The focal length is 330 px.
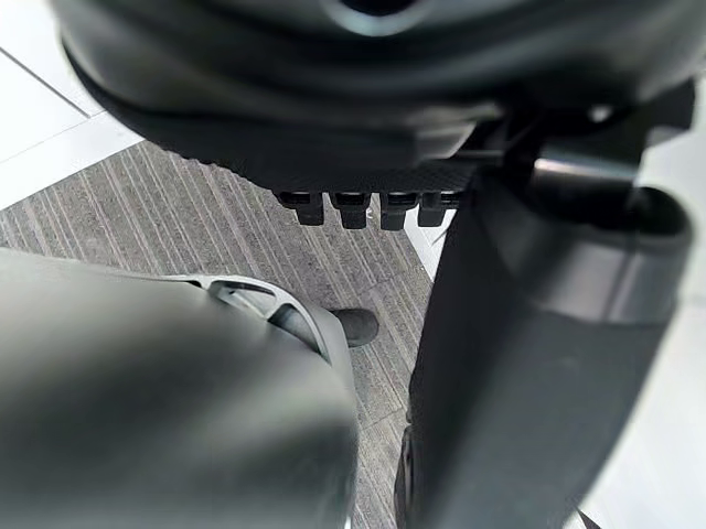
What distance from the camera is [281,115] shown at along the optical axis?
0.049 m

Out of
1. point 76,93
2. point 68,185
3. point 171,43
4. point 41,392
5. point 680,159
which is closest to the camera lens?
point 171,43

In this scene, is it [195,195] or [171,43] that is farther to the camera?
[195,195]

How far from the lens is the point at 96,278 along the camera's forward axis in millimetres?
82

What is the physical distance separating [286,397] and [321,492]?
0.066 ft

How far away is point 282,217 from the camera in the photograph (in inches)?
23.60

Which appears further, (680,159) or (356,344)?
(356,344)

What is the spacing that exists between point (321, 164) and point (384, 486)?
0.613 m

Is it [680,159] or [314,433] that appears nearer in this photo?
[314,433]

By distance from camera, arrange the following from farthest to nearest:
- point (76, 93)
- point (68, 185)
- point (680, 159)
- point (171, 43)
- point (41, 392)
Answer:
1. point (68, 185)
2. point (76, 93)
3. point (680, 159)
4. point (41, 392)
5. point (171, 43)

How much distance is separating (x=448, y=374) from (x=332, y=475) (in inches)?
1.39

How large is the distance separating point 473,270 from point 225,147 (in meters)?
0.047

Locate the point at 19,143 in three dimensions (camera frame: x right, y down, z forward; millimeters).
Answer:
(-509, -198, 464)

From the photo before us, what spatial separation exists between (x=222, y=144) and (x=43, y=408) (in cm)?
6.3

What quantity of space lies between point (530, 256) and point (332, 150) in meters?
0.035

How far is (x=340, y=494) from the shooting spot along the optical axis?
67mm

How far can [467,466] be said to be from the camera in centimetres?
4.9

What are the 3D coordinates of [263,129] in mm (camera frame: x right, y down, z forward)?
(-17, -24, 52)

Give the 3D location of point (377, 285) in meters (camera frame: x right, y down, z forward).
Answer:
(0.014, 0.009, 0.590)

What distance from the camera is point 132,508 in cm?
5.7

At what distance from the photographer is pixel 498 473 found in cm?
4.8

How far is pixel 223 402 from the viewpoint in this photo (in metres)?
0.064

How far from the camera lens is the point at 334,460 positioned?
71mm
